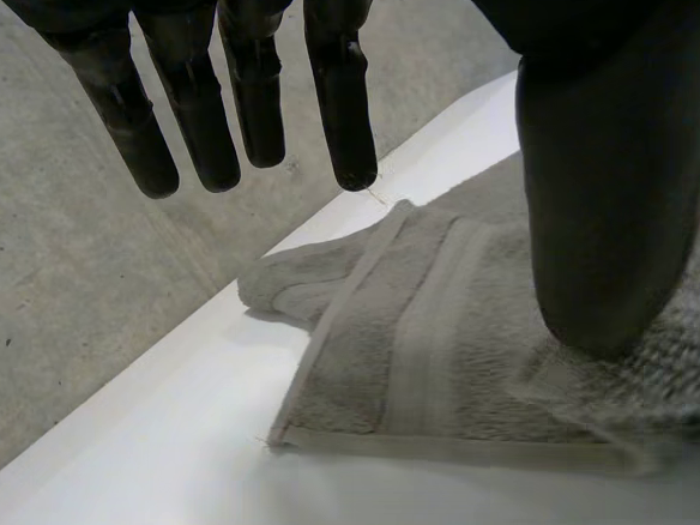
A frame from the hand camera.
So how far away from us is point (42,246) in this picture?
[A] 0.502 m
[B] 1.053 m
A
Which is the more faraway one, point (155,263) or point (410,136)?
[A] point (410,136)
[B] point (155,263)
A
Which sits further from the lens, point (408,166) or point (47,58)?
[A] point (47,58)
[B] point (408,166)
B
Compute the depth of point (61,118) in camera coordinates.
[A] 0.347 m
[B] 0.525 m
B
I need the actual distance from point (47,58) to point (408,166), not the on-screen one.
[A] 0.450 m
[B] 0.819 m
A
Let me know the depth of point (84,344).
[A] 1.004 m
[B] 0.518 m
B
